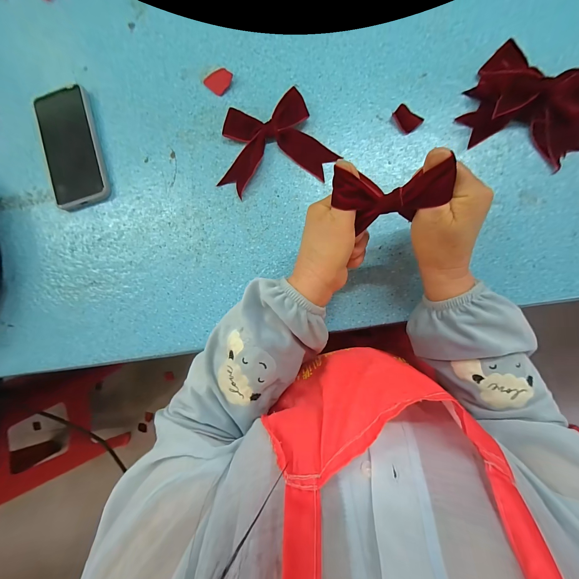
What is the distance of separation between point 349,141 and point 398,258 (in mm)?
162

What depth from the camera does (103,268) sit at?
367 mm

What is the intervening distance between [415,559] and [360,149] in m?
0.378

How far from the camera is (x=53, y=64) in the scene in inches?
15.14

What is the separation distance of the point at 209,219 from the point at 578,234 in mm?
443

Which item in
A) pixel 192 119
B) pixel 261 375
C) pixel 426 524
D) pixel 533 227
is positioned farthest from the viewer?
pixel 192 119

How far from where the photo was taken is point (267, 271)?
13.63 inches

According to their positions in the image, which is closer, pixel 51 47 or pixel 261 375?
pixel 261 375

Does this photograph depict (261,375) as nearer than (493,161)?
Yes

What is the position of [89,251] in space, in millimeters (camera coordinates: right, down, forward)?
(-278, -52, 371)

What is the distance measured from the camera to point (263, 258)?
0.348m

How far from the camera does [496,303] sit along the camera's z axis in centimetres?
25.6

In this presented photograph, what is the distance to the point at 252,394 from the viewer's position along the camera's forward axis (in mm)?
261

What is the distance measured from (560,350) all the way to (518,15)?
1450 millimetres

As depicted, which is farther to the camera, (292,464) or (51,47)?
(51,47)

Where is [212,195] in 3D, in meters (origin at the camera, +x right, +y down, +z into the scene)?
(-0.103, -0.126, 0.356)

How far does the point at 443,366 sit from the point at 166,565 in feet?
0.928

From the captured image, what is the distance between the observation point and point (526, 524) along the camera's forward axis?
0.511 ft

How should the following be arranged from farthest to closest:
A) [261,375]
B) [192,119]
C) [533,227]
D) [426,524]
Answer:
[192,119] > [533,227] > [261,375] > [426,524]

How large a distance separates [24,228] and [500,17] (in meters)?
0.686

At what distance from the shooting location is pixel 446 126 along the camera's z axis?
0.329m

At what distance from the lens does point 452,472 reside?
0.617ft

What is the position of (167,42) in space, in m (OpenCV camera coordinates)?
(-0.168, -0.341, 0.369)
